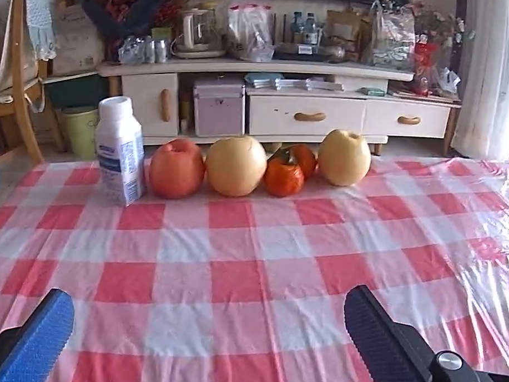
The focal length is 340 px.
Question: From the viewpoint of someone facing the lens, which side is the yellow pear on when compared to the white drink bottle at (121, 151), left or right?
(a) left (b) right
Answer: a

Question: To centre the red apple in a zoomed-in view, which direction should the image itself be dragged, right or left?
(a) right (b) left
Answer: a

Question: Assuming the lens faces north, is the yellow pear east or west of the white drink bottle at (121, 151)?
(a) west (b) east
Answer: b

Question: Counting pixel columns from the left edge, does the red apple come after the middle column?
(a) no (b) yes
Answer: a

